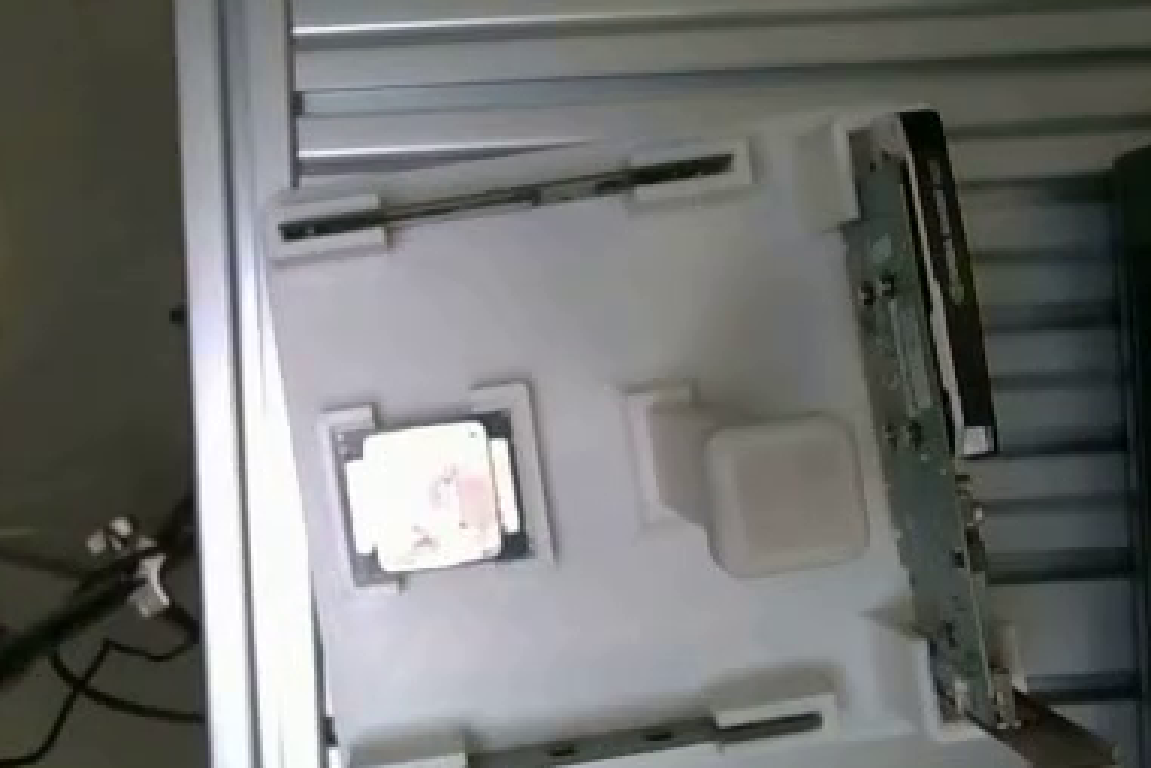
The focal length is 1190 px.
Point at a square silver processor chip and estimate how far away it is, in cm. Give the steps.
Location: (430, 488)
Edge pixels: (348, 508), (515, 483)
Size in pixels = √((515 − 348)² + (508 − 483)²) = 169 px
Actual size ≈ 5.1 cm
Distance from the camera = focal length × actual size / size in pixels = 1190 × 5.1 / 169 = 35.9 cm
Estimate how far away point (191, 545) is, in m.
0.892
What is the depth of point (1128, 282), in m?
0.363
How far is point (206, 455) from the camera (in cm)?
37.9
